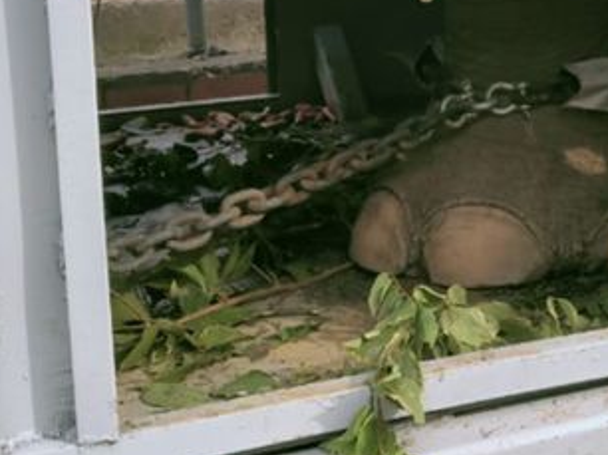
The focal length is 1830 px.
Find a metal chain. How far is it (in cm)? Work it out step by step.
Pixel: (312, 177)
Edge pixels: (110, 261), (563, 82)
Size in pixels = √((563 - 110)² + (261 - 82)²) = 487 px
Real size ≈ 63.9 cm
Distance = focal length · real size / size in pixels = 1830 · 63.9 / 487 = 240.1 cm
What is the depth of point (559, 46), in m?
2.52
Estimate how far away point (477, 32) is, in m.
2.54
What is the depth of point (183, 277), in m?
2.38
